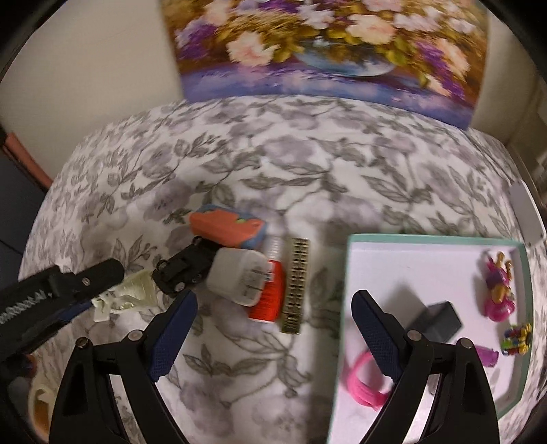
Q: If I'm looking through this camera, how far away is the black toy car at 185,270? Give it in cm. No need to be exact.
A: 17 centimetres
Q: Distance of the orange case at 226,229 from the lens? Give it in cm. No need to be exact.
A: 18 centimetres
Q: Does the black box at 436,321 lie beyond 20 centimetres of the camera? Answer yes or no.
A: No
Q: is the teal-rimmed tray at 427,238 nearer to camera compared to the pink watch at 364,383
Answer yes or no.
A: No
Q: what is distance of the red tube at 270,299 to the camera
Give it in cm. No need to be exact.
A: 16 centimetres
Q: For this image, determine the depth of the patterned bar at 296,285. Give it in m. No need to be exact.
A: 0.16 metres
